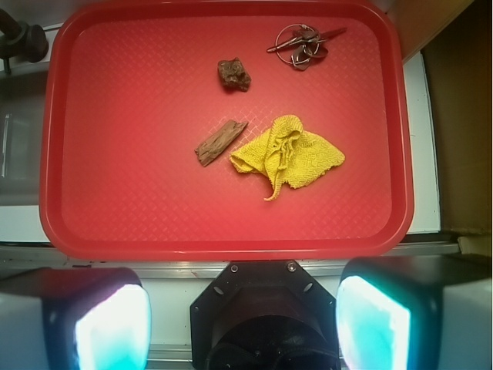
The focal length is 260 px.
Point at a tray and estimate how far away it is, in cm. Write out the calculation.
Location: (115, 193)
Edges: (44, 130), (408, 130)
Apparent size = 408 - 44 = 364 px
Actual size ≈ 40.6 cm
Distance = focal length · actual size / apparent size = 260 · 40.6 / 364 = 29.0 cm
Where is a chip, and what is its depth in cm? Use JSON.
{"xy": [219, 141], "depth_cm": 27.2}
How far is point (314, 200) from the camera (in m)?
0.278
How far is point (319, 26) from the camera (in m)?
0.291
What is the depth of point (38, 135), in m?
0.299
